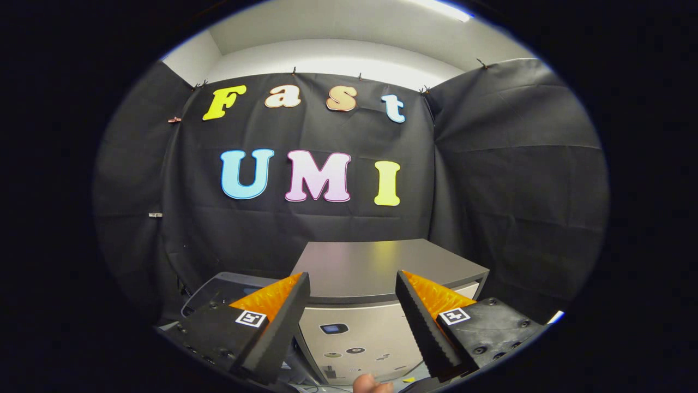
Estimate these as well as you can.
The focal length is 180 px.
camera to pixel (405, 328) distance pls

I'd estimate 270mm.

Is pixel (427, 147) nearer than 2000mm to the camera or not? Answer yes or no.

yes

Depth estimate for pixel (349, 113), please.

1006mm or so.

